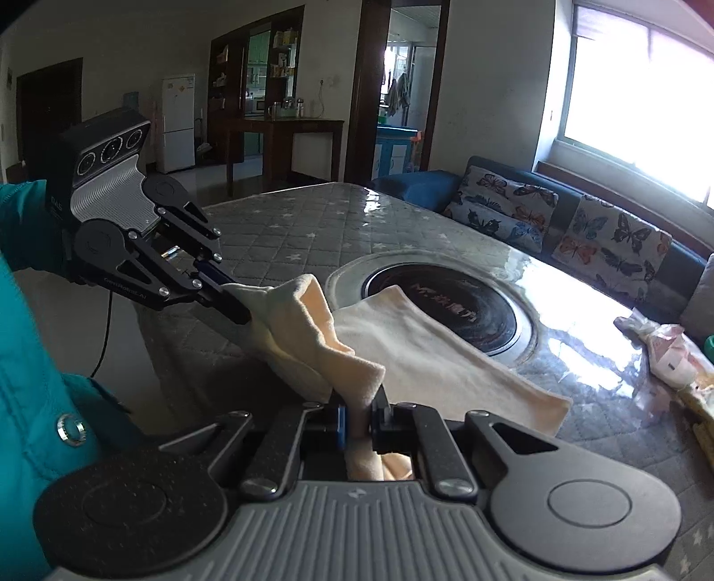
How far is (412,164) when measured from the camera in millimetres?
3735

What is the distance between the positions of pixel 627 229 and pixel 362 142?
2308mm

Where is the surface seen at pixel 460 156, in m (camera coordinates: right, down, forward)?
(0.732, -1.077, 2.082)

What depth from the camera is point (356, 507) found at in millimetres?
51

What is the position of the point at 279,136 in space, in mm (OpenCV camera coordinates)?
(-717, -1615, 2743)

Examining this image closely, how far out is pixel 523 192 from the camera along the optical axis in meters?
1.694

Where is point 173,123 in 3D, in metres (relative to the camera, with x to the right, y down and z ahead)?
(-2.425, -2.464, 3.396)

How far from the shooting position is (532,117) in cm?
164.8

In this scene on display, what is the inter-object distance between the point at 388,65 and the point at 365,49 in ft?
5.142

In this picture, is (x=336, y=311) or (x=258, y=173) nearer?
(x=336, y=311)

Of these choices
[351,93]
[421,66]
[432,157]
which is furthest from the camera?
[421,66]

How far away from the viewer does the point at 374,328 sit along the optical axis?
1.287ft

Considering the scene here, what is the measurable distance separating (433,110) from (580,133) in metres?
1.275

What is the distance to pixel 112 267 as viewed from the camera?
0.171 metres

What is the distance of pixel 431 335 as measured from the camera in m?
0.402

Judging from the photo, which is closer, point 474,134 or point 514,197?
point 514,197

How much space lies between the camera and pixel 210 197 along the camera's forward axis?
2.935 meters

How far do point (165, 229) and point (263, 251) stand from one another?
32.1 cm

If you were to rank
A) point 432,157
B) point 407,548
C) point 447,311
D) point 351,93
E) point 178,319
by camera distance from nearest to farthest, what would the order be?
1. point 407,548
2. point 178,319
3. point 447,311
4. point 432,157
5. point 351,93

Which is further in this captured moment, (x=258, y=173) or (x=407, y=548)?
(x=258, y=173)

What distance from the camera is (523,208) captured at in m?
1.702

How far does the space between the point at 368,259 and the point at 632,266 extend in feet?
5.440

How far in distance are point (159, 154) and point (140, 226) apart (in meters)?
4.679
